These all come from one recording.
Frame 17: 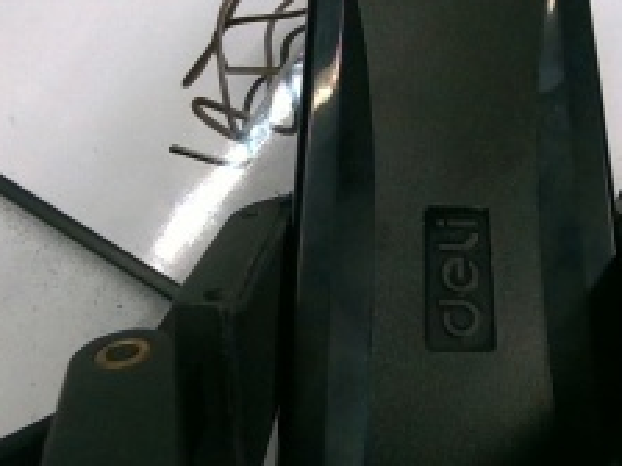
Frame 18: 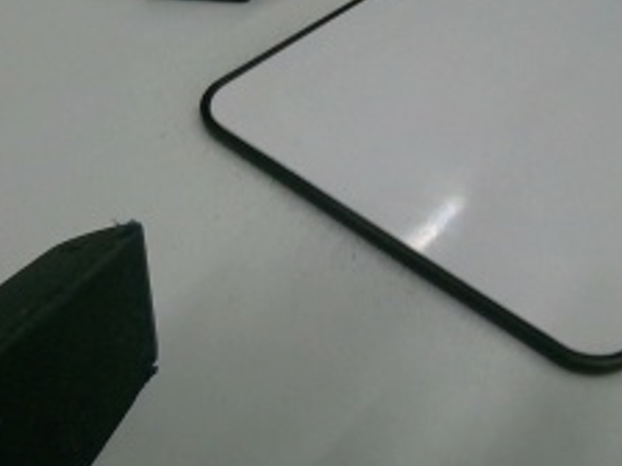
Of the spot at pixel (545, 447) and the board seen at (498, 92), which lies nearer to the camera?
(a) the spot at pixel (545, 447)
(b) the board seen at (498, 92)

a

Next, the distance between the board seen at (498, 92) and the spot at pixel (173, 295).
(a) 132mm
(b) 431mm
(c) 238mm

a

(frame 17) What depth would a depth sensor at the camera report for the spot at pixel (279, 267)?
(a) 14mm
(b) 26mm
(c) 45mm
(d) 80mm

d

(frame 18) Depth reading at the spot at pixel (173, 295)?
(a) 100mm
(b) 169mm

b

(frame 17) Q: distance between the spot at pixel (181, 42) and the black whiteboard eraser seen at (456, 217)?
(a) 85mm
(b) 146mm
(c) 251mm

a

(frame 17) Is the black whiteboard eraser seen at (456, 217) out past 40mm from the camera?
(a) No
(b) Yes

b

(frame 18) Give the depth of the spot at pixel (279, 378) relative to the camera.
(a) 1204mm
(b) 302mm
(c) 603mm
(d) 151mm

d

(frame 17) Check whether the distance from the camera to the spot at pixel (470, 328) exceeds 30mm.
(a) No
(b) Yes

b

